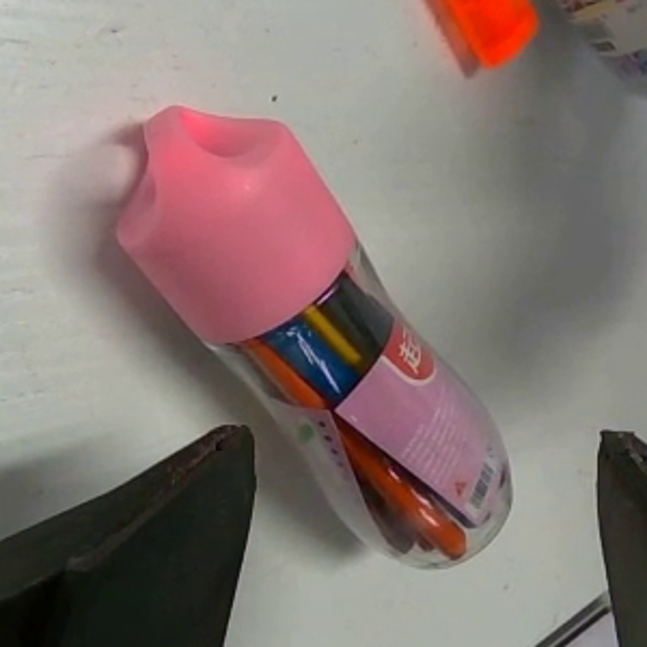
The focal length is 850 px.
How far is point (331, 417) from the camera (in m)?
0.193
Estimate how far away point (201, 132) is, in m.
0.165
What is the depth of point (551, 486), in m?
0.338
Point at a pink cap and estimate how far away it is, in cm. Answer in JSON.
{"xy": [231, 223], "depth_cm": 16.1}
